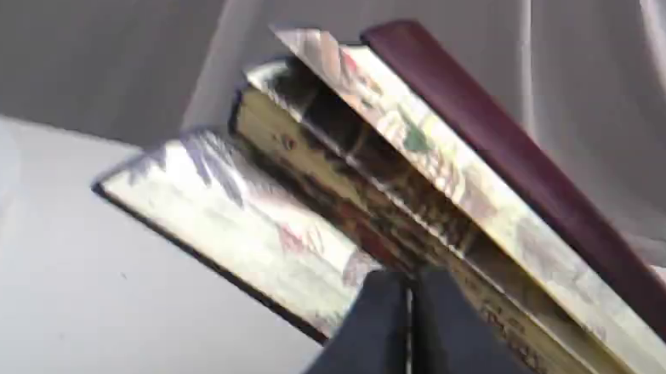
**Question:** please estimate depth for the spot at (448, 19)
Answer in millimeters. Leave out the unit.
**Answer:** 1356

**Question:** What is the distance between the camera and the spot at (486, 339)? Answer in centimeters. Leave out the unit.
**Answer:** 9.3

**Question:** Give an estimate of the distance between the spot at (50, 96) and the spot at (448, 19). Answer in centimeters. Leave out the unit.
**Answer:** 67.5

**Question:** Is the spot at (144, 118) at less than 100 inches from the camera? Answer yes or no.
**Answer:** yes

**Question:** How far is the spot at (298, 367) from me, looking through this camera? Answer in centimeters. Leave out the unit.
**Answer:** 40.8

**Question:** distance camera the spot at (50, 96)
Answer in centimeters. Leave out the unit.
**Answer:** 124.3

